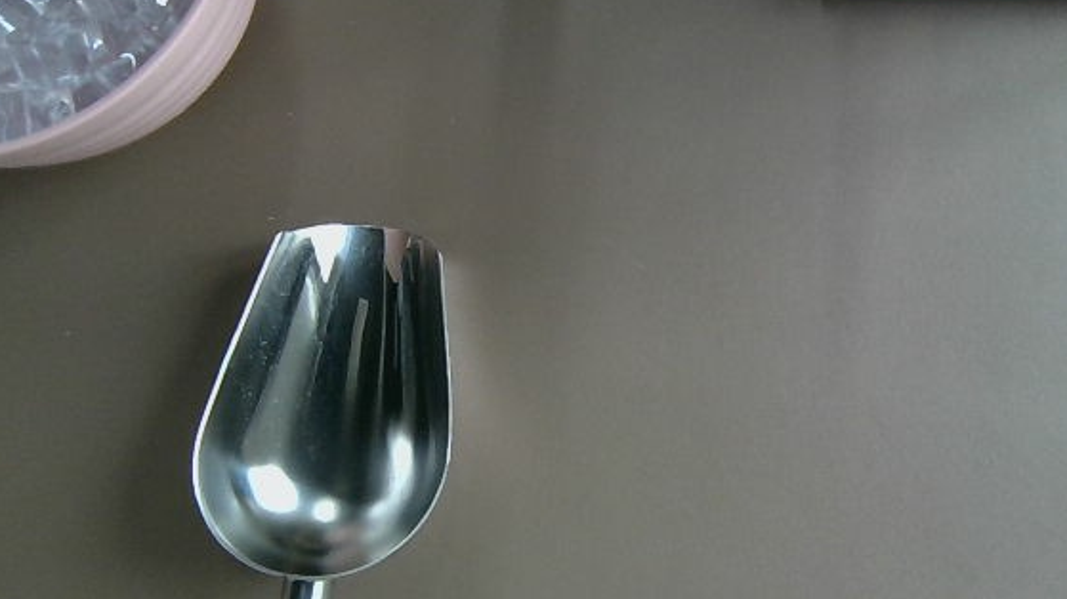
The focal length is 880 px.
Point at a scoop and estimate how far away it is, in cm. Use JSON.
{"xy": [323, 432], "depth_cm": 35.6}
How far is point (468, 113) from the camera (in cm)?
38.8
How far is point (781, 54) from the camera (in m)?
0.39
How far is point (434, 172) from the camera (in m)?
0.39
